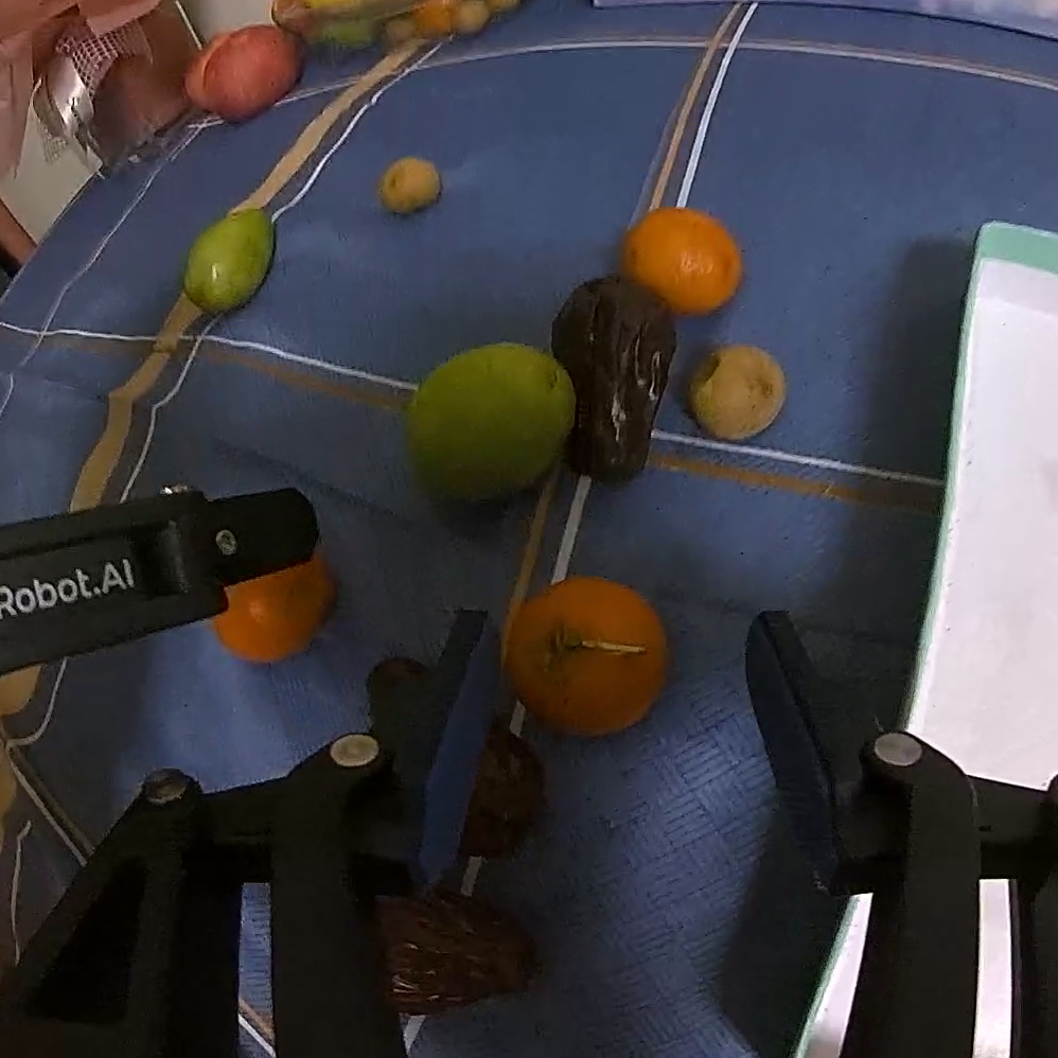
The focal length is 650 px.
**Question:** With left and right reversed by mistake, which of the small yellow fruit at (x=733, y=393) or the big green fruit at (x=489, y=423) would be picked as 'the one on the left'? Return JSON.
**Answer:** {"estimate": "the small yellow fruit"}

**Question:** If a spotlight crossed the photo starting at the left edge, would it light the small yellow fruit at (x=733, y=393) after or before lighting the centre? Return JSON.
**Answer:** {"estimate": "after"}

